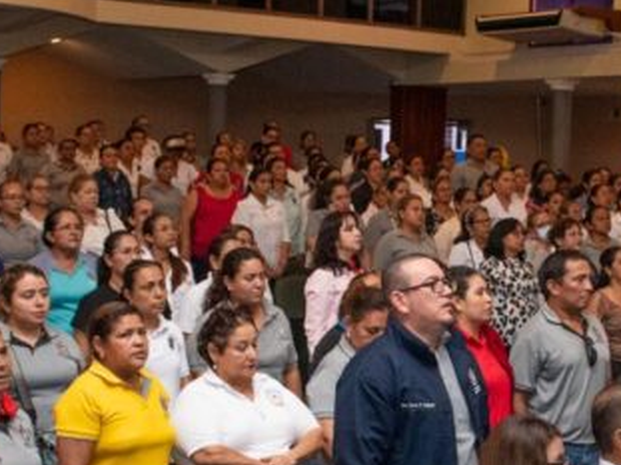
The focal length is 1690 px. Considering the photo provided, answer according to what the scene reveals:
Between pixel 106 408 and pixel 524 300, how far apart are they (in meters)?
3.06

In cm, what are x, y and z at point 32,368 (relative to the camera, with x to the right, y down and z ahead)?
(-80, 40, 502)

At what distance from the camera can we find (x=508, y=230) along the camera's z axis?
7.79m

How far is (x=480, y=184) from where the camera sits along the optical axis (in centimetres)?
1222

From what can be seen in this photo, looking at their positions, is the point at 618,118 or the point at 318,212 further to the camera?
the point at 618,118

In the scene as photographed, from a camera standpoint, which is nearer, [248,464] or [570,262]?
[248,464]

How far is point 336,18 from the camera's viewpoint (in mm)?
17768

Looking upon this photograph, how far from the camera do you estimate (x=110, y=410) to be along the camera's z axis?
4424mm

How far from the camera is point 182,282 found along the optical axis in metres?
7.47

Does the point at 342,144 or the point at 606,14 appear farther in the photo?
the point at 342,144

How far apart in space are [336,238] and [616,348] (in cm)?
129

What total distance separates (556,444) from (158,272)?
223cm

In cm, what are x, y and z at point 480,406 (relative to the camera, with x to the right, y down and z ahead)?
(48, 49, 473)

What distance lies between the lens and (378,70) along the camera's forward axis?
19.1 m

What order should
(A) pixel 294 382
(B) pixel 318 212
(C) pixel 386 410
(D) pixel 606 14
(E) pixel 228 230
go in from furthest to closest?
(D) pixel 606 14, (B) pixel 318 212, (E) pixel 228 230, (A) pixel 294 382, (C) pixel 386 410

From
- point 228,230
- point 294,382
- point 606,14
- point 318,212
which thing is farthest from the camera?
point 606,14

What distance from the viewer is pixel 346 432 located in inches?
173

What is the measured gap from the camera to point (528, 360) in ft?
19.1

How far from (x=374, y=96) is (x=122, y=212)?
1146 centimetres

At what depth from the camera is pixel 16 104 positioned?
2073cm

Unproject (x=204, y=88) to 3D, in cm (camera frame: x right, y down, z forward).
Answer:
(-133, -183, 2200)

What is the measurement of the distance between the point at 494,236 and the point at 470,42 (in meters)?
10.4

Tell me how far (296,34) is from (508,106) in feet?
14.2
